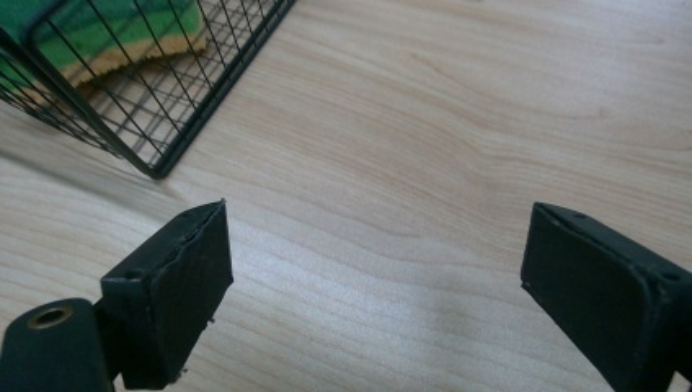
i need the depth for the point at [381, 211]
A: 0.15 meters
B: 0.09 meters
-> A
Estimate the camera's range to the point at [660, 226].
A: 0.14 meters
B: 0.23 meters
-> A
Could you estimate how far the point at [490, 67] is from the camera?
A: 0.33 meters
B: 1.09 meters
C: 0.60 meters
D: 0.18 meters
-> D
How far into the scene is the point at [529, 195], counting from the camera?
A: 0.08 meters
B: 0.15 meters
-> B
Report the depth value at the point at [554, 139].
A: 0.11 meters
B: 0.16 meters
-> B
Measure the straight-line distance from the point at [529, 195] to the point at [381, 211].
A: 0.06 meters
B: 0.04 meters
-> A
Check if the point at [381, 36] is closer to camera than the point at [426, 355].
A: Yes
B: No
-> B
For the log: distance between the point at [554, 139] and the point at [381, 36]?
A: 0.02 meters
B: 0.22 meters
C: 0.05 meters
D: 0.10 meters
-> D
